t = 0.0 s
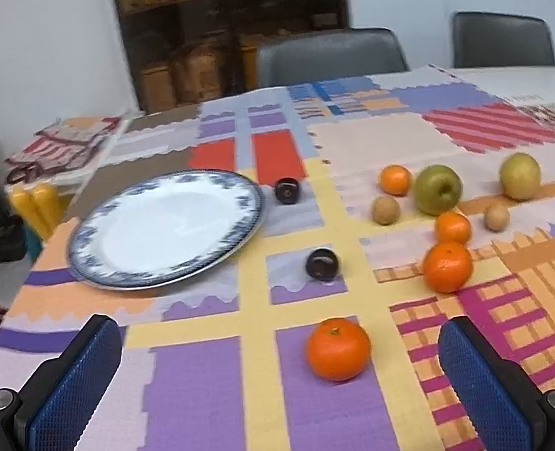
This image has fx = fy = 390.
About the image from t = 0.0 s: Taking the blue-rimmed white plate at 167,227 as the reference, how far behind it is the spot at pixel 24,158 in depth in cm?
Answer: 91.7cm
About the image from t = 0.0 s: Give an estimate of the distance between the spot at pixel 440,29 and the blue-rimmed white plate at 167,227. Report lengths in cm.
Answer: 133.6cm
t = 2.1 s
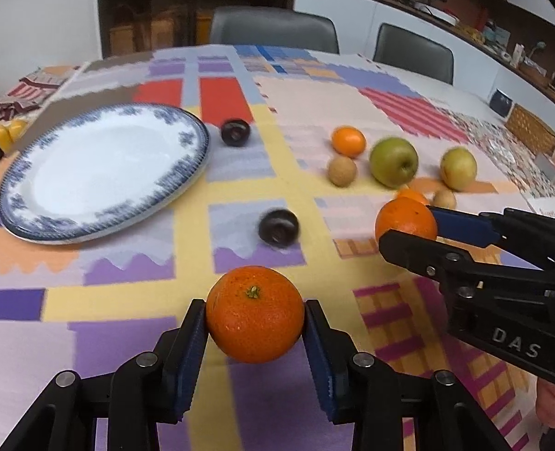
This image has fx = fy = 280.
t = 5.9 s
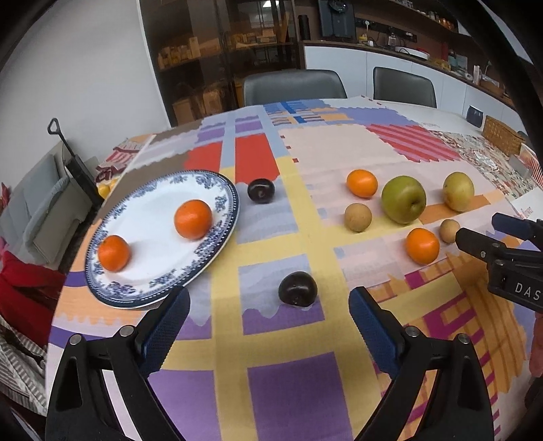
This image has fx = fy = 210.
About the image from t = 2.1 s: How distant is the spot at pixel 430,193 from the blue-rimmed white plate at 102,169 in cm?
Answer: 33.0cm
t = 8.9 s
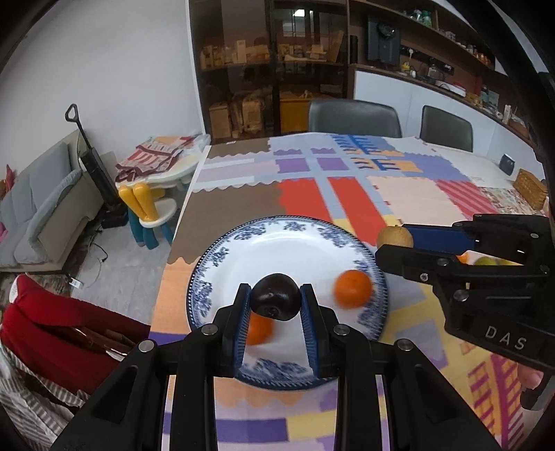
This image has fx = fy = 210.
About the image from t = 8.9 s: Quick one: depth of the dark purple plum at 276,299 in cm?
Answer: 10.7cm
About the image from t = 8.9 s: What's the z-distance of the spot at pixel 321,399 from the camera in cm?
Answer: 14.7cm
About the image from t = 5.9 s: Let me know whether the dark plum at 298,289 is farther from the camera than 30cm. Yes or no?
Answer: no
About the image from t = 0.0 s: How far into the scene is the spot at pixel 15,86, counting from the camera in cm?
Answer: 151.2cm
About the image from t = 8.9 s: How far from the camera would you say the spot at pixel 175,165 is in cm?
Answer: 103.4cm
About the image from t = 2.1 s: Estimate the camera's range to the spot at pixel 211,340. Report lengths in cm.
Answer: 14.3cm
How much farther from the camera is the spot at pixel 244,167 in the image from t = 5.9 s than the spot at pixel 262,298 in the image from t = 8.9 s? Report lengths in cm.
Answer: 19.2cm
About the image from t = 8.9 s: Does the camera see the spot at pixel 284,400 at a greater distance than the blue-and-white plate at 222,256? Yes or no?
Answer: no
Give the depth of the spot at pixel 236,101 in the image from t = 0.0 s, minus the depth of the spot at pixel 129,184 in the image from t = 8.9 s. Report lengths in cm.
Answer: -15.8cm
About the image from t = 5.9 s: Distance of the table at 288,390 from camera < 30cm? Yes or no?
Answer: yes
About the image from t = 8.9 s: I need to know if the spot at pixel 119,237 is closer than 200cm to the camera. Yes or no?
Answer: yes
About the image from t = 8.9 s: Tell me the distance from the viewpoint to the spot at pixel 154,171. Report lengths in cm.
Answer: 100.4cm
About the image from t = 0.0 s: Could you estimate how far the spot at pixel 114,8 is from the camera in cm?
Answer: 115.5cm
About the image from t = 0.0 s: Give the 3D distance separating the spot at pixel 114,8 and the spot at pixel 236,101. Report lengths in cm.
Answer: 82.1cm
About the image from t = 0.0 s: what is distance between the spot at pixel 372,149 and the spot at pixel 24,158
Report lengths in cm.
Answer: 143.7cm
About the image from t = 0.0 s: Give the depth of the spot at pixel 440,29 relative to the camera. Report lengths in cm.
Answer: 123.4cm
